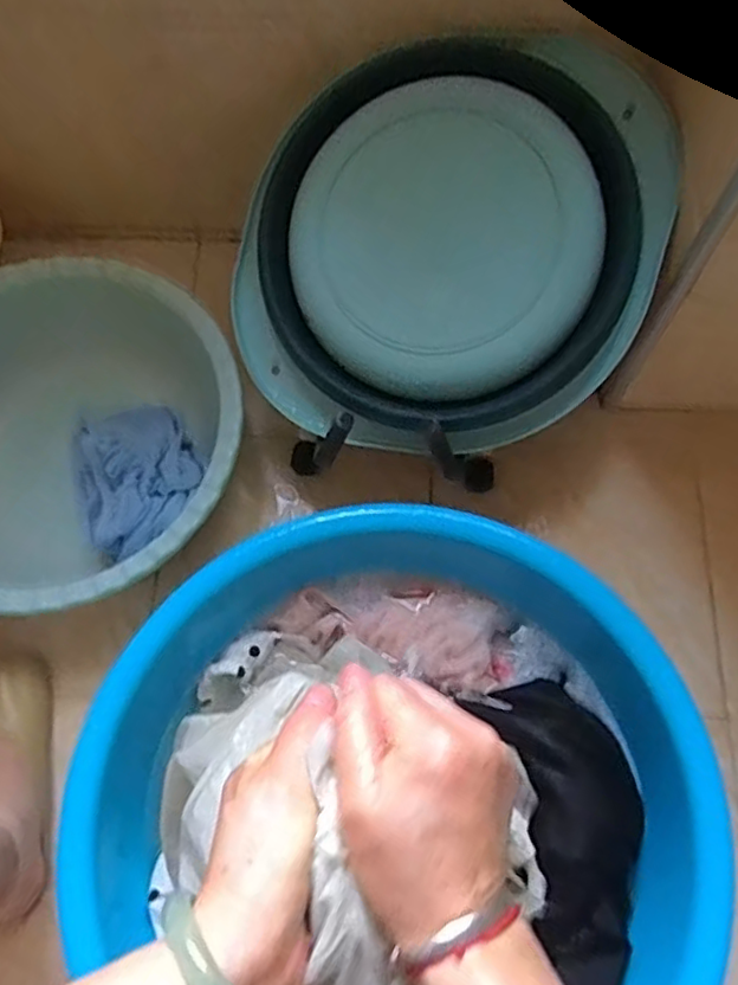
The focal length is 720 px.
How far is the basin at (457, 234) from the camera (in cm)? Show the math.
Opposite edges: (466, 35), (469, 492)
True span: about 41.4 cm
Apparent span = sqrt((469 - 466)^2 + (492 - 35)^2) = 457 px
Distance = focal length * true span / apparent span = 720 * 41.4 / 457 = 65.2 cm
